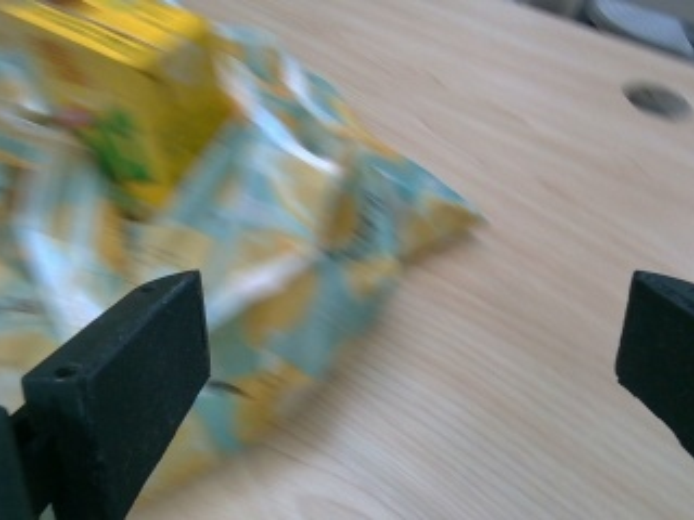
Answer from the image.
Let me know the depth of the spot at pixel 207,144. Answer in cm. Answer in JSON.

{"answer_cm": 18.9}

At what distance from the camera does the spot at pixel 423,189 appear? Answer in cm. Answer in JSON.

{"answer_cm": 24.4}

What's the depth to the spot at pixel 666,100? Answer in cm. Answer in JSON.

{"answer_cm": 35.0}

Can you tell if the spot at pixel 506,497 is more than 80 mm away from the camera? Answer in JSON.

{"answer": true}

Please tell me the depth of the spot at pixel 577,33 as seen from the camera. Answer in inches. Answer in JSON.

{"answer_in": 16.5}

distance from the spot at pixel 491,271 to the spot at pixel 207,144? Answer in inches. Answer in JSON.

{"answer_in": 5.8}

